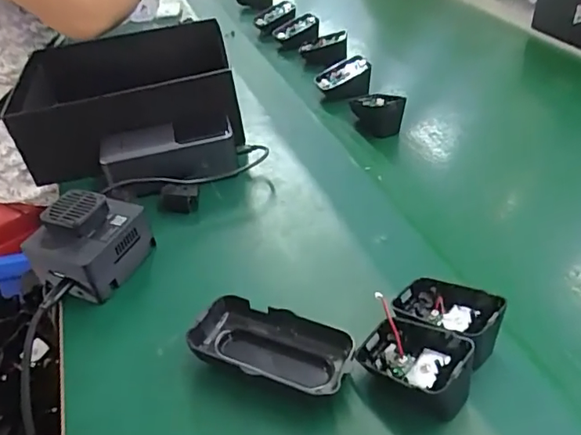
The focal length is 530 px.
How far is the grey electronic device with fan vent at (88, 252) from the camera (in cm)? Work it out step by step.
Edge pixels: (124, 201), (50, 284)
Physical size ≈ 9.2 cm
Size in the image = sqrt((124 - 50)^2 + (284 - 201)^2) = 111 px
Depth = focal length * physical size / size in the image = 530 * 9.2 / 111 = 43.9 cm
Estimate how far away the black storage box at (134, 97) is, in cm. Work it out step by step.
Edge pixels: (6, 125), (233, 79)
Physical size ≈ 27.2 cm
Size in the image = sqrt((233 - 6)^2 + (125 - 79)^2) = 232 px
Depth = focal length * physical size / size in the image = 530 * 27.2 / 232 = 62.1 cm
